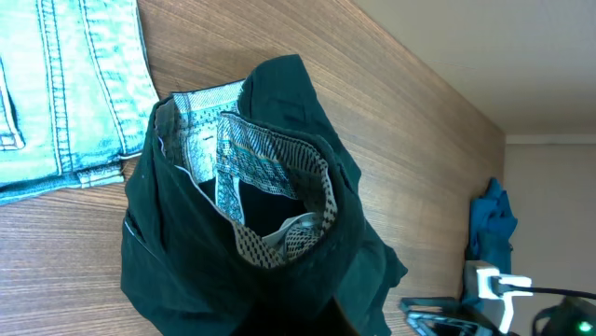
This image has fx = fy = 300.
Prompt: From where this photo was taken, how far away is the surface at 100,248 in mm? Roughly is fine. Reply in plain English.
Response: I'd estimate 270 mm.

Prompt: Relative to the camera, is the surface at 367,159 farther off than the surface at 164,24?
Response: yep

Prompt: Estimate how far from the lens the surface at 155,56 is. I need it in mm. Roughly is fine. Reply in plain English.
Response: Depth: 303 mm.

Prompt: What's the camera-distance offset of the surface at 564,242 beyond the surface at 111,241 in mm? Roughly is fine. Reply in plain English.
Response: Roughly 531 mm farther from the camera.

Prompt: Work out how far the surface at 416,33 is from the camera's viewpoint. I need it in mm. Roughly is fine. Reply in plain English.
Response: The camera is 549 mm from the surface at 416,33.

